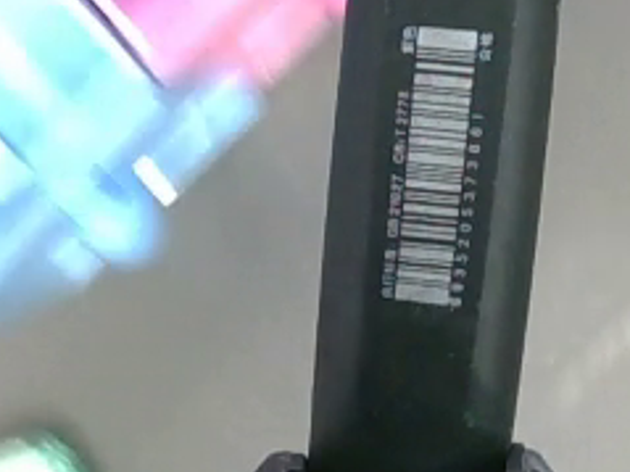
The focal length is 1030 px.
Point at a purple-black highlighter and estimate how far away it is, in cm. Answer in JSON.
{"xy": [446, 72], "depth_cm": 11.3}
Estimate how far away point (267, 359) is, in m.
0.273
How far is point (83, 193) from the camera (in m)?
0.196
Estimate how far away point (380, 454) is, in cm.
12.6
